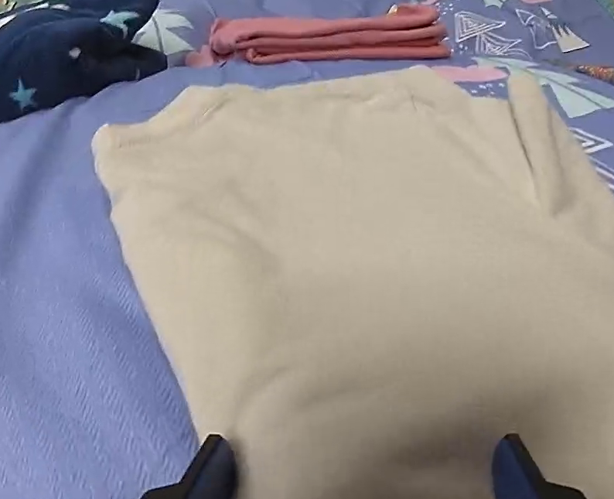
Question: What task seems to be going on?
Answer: Folding clothes

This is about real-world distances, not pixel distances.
Question: The spot at pixel (190, 415) from the spot at pixel (602, 3), distance?
Answer: The 3D distance between the spot at pixel (190, 415) and the spot at pixel (602, 3) comes to 102.2 cm.

Question: The beige garment at (373, 284) and the spot at pixel (378, 203): distance?
Answer: The segment joining the beige garment at (373, 284) and the spot at pixel (378, 203) has a length of 4.8 cm.

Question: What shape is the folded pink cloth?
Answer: Roughly rectangular

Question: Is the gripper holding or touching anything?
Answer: Its fingertips are over the beige fabric and may be touching it, but it doesn't clearly hold anything.

Question: Give me the depth of the beige garment at (373, 284).
Answer: The estimated depth of the beige garment at (373, 284) from the camera is 16.0 cm.

